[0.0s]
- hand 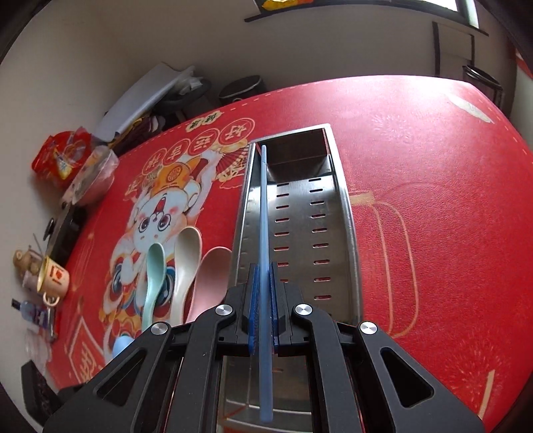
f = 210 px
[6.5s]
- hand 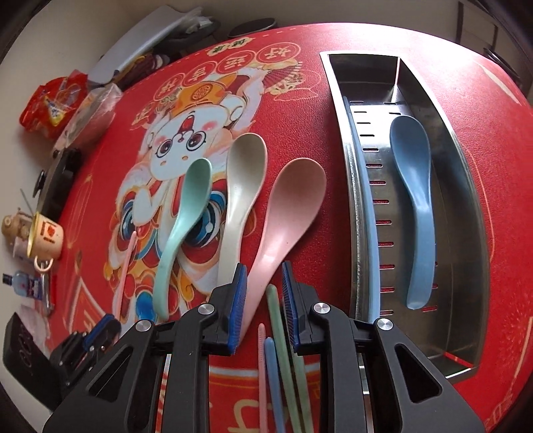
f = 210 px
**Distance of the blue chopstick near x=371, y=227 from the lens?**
Somewhere near 13 cm.

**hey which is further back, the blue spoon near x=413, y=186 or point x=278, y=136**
Point x=278, y=136 is farther.

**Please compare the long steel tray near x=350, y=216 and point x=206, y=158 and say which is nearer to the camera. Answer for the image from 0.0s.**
Pretty sure it's the long steel tray near x=350, y=216.

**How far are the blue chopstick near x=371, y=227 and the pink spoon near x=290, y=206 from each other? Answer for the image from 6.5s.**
They're about 6 cm apart.

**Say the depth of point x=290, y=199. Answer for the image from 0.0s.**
The camera is 22 cm from point x=290, y=199.

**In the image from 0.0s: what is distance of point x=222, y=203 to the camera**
Estimated at 25 cm.

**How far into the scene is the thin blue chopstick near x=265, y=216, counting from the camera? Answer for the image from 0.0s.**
I'd estimate 15 cm.

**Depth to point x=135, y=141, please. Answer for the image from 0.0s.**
It's roughly 68 cm from the lens.

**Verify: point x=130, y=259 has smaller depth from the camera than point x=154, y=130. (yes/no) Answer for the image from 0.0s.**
Yes.

